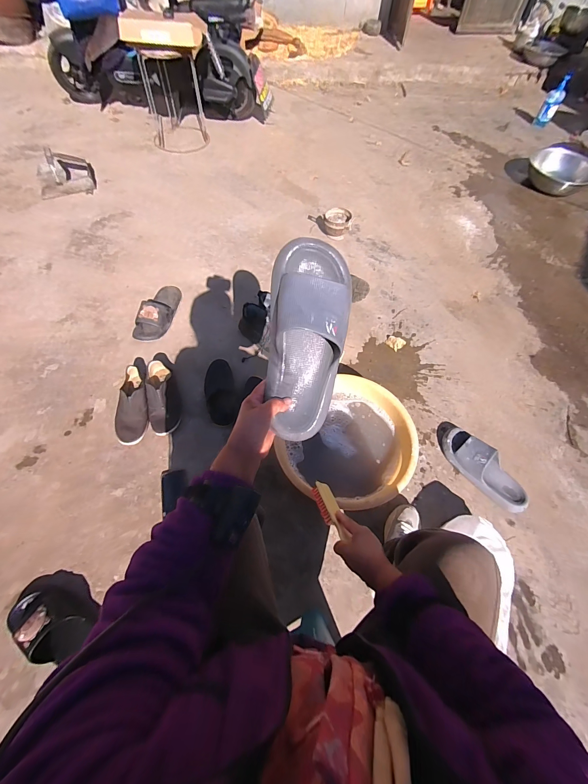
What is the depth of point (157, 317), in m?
1.22
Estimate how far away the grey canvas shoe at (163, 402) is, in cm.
107.5
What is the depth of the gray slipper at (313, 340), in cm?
44.6
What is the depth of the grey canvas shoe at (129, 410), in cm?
104.9
